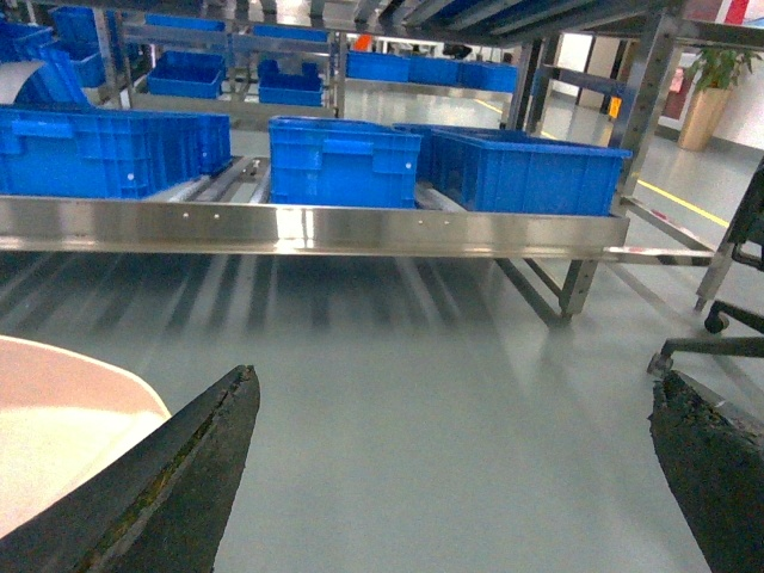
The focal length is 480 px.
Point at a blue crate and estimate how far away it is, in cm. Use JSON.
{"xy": [327, 161], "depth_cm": 101.2}
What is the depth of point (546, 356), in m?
1.26
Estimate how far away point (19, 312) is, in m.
1.16
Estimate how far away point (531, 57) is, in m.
1.63
